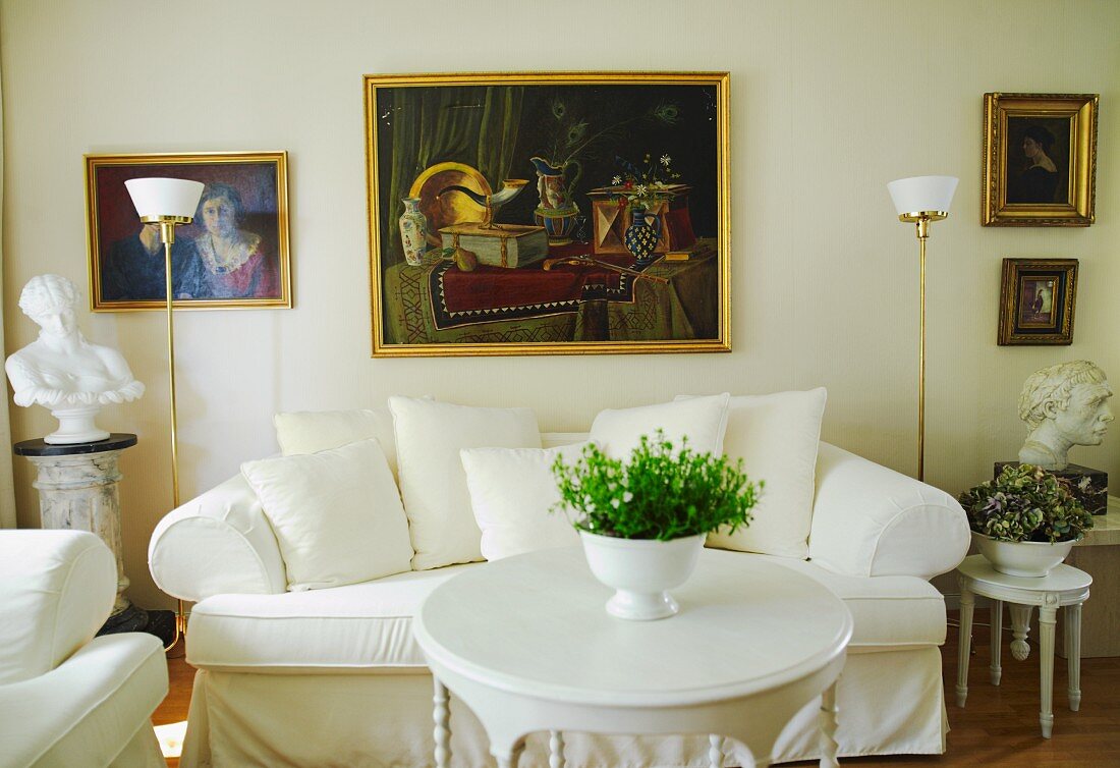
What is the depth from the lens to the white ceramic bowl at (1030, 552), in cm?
243.6
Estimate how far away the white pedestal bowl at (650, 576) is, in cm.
146.4
